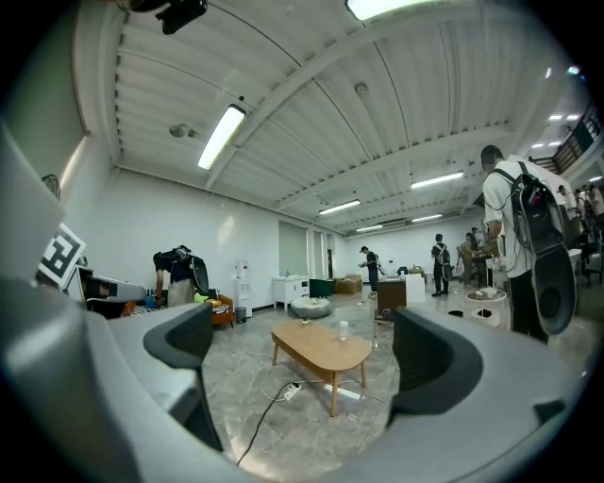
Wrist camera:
Depth check: which is nearer the camera, the spot at (329, 185) or the spot at (260, 286)?

Looking at the spot at (329, 185) and the spot at (260, 286), what sits nearer the lens is the spot at (329, 185).

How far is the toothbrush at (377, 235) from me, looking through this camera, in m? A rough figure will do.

I don't see the toothbrush anywhere in the frame.

how far the spot at (220, 305) from the spot at (357, 305)
I need it in m. A rough figure will do.

distance from the spot at (220, 305) to the spot at (357, 305) is roughly 3.1 m

